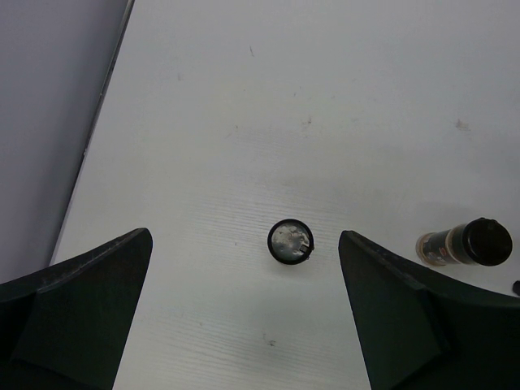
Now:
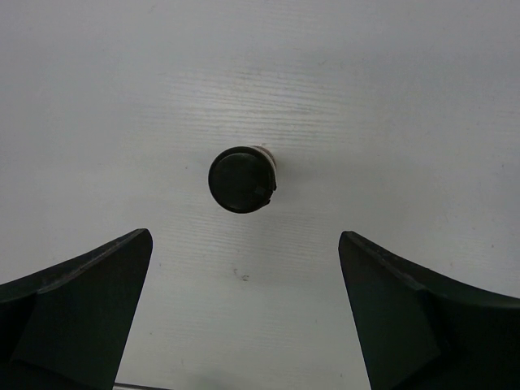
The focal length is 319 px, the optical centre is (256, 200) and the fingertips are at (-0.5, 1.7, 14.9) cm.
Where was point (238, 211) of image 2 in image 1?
[286, 262]
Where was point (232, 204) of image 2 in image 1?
[282, 256]
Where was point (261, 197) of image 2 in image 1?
[303, 253]
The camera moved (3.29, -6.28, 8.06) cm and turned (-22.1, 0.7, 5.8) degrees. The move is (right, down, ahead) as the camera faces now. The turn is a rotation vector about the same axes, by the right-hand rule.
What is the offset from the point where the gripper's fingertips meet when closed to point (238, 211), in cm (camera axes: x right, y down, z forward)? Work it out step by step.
Same point in image 1: (286, 262)
Lens distortion: small
With the camera's turn undone = (286, 262) rotated by (22.1, -0.7, -5.8) degrees = (282, 134)
Disparity in y = 134 - 211 = -77 px
Pixels from centre = 134 - 200 = -66 px
Depth = (focal length * move down - pixels from centre * move ahead) / disparity = (319 * (-6.28) - (-66) * 8.06) / (-77) = (-2003.32 - (-531.96)) / (-77) = -1471.36 / (-77) = 19.1 cm
Right of the camera = (x - centre x) * depth / focal length = (238 - 256) * 19.1 / 319 = -1.1 cm
Down from the camera = (y - centre y) * depth / focal length = (211 - 200) * 19.1 / 319 = 0.7 cm
From the fingertips = (right, down, depth) - fingertips = (-1.1, 0.7, 19.1) - (-0.5, 1.7, 14.9) = (-0.6, -1.0, 4.2) cm
Would the fingertips close on that exact spot? no
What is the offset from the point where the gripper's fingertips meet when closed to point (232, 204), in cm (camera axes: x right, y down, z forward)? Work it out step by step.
Same point in image 1: (282, 256)
Lens distortion: small
With the camera's turn undone = (282, 256) rotated by (22.1, -0.7, -5.8) degrees = (277, 129)
Disparity in y = 129 - 204 = -75 px
Pixels from centre = 129 - 200 = -71 px
Depth = (focal length * move down - pixels from centre * move ahead) / disparity = (319 * (-6.28) - (-71) * 8.06) / (-75) = (-2003.32 - (-572.26)) / (-75) = -1431.06 / (-75) = 19.1 cm
Right of the camera = (x - centre x) * depth / focal length = (232 - 256) * 19.1 / 319 = -1.4 cm
Down from the camera = (y - centre y) * depth / focal length = (204 - 200) * 19.1 / 319 = 0.2 cm
From the fingertips = (right, down, depth) - fingertips = (-1.4, 0.2, 19.1) - (-0.5, 1.7, 14.9) = (-0.9, -1.5, 4.2) cm
Would the fingertips close on that exact spot? no
